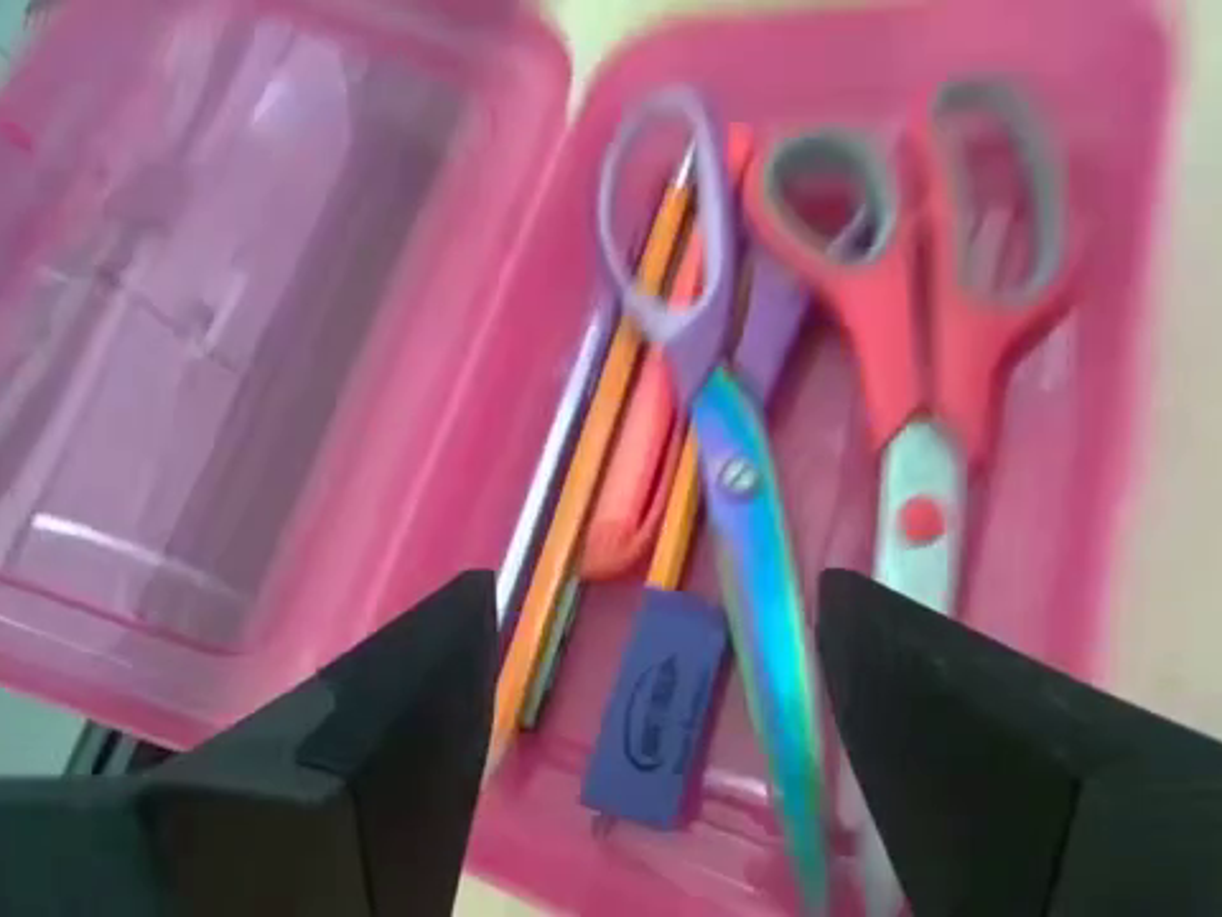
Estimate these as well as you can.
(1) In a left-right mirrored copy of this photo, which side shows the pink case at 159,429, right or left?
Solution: Right
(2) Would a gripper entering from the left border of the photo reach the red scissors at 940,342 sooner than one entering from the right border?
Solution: No
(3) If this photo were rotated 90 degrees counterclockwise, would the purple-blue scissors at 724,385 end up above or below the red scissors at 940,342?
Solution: Below
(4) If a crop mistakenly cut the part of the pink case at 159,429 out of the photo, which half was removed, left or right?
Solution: Left
